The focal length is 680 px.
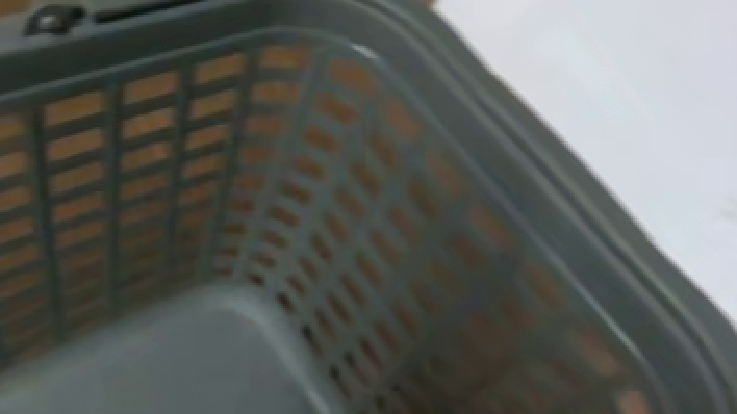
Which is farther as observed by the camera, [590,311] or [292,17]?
[292,17]

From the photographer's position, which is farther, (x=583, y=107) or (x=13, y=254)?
(x=583, y=107)

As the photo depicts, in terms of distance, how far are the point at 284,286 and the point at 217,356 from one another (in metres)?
0.07

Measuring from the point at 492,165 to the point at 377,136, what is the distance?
69mm

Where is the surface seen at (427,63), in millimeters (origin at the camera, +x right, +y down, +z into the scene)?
(27, -66, 320)

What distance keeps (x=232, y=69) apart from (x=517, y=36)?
0.43 meters

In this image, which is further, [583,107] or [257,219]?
[583,107]

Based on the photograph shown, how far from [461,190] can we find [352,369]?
0.17 meters

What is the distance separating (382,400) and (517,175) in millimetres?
191

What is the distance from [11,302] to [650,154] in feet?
1.73

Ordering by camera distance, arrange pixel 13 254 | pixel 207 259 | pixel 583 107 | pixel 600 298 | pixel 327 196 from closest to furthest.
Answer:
1. pixel 600 298
2. pixel 13 254
3. pixel 327 196
4. pixel 207 259
5. pixel 583 107

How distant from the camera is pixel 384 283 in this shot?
1.282ft

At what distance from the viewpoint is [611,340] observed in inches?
11.50

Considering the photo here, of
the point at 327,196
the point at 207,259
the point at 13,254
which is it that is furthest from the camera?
the point at 207,259

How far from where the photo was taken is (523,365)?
0.33 metres

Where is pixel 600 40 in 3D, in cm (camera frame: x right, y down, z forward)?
(20.4, -14.7, 62.7)

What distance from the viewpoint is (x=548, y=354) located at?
1.041 ft

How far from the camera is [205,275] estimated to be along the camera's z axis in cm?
45.5

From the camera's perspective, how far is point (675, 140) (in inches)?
23.68

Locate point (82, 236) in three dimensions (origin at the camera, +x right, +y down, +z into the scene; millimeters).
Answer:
(-149, 15, 340)

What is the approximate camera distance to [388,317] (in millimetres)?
398

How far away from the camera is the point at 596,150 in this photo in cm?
66.1

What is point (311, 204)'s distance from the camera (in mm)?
408
